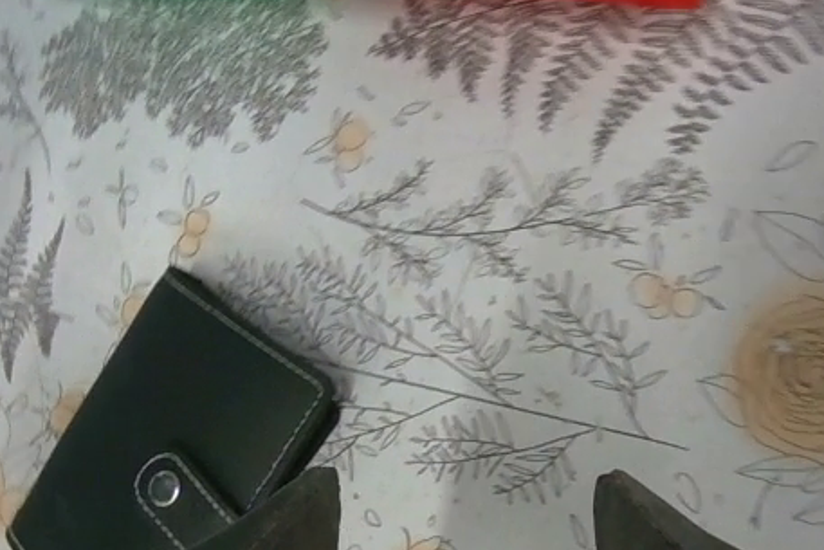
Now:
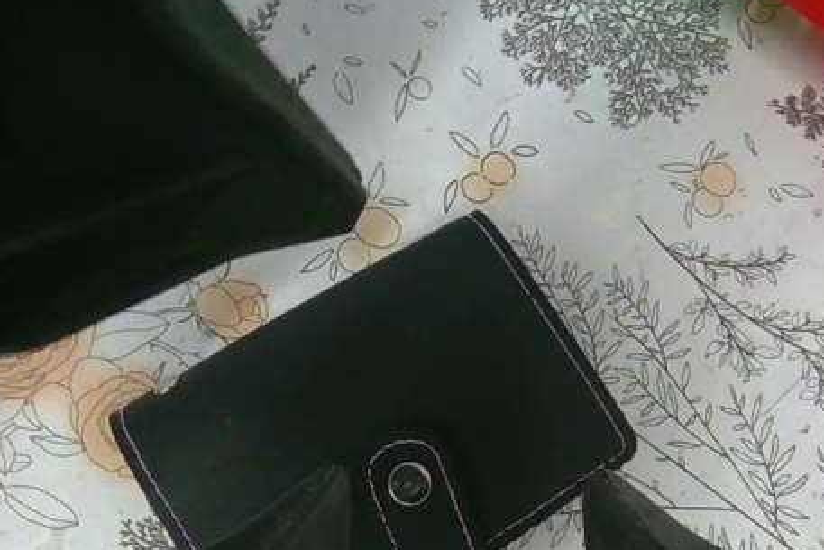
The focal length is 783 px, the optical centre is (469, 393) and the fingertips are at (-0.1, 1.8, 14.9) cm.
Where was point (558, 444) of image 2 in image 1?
[268, 411]
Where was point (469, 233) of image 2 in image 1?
[163, 290]
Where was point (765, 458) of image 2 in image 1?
[467, 341]
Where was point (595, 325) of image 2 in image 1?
[301, 302]
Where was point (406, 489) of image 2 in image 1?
[164, 493]
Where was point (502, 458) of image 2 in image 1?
[231, 440]
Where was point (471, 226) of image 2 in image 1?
[164, 284]
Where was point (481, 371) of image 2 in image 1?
[198, 383]
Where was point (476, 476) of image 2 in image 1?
[218, 461]
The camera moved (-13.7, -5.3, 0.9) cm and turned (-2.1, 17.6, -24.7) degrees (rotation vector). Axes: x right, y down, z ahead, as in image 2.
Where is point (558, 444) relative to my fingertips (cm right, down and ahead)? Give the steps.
Match in image 1: (268, 411)
Lens distortion: small
Corrected for the turn = (268, 411) rotated by (2.1, -17.6, 24.7) degrees = (7, 229)
Disparity in x = 7 - 558 = -551 px
Pixels from centre = 7 - 469 = -462 px
Depth = (focal length × move right - pixels from centre × move ahead) / disparity = (783 × (-13.7) - (-462) × 0.9) / (-551) = (-10727.1 - (-415.8)) / (-551) = -10311.3 / (-551) = 18.7 cm
Right of the camera = (x - centre x) × depth / focal length = (558 - 469) × 18.7 / 783 = 2.1 cm
Down from the camera = (y - centre y) × depth / focal length = (444 - 393) × 18.7 / 783 = 1.2 cm
From the fingertips = (right, down, depth) - fingertips = (2.1, 1.2, 18.7) - (-0.1, 1.8, 14.9) = (2.2, -0.6, 3.8) cm
Between the fingers? no
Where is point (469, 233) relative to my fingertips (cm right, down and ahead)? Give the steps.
Match in image 1: (163, 290)
Lens distortion: small
Corrected for the turn = (163, 290) rotated by (2.1, -17.6, 24.7) degrees = (-60, 41)
Disparity in x = -60 - 469 = -529 px
Pixels from centre = -60 - 469 = -529 px
Depth = (focal length × move right - pixels from centre × move ahead) / disparity = (783 × (-13.7) - (-529) × 0.9) / (-529) = (-10727.1 - (-476.1)) / (-529) = -10251 / (-529) = 19.4 cm
Right of the camera = (x - centre x) × depth / focal length = (469 - 469) × 19.4 / 783 = 0.0 cm
Down from the camera = (y - centre y) × depth / focal length = (233 - 393) × 19.4 / 783 = -4.0 cm
From the fingertips = (right, down, depth) - fingertips = (0.0, -4.0, 19.4) - (-0.1, 1.8, 14.9) = (0.1, -5.8, 4.5) cm
Between the fingers? no
